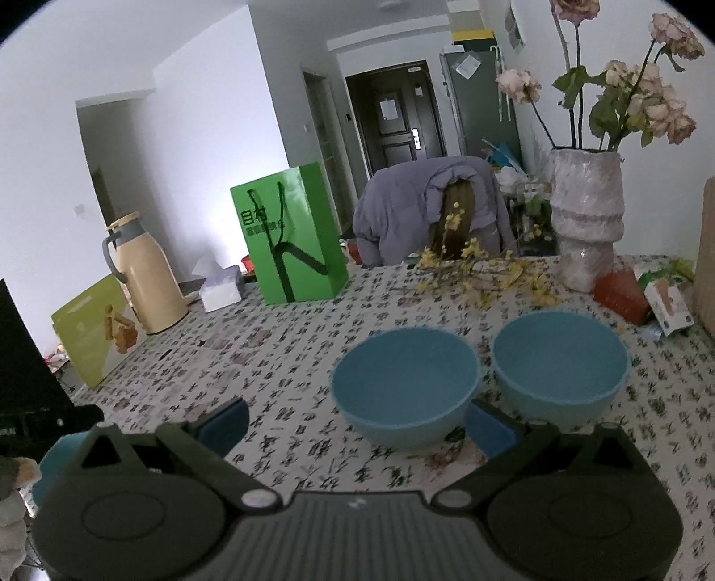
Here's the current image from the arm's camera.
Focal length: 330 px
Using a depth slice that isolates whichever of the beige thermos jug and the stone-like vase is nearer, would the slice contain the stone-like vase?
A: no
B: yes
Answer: B: yes
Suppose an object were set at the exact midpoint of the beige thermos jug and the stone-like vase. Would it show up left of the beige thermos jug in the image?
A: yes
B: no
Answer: B: no
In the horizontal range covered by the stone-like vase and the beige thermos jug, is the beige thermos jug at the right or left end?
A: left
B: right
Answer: A: left
